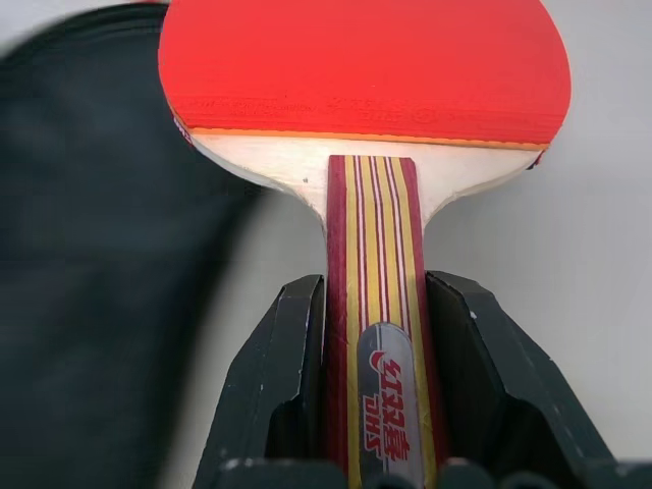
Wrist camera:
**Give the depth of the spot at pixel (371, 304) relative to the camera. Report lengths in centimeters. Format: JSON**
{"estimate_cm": 8.7}

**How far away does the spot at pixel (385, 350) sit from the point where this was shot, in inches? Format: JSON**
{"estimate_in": 3.2}

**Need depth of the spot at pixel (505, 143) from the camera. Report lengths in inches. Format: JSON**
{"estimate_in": 4.7}

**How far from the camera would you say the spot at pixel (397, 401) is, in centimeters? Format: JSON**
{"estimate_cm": 7.6}

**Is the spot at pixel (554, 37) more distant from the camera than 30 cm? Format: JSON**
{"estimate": false}

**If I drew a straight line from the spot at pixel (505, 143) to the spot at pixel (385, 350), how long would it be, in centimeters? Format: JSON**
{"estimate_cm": 7.5}

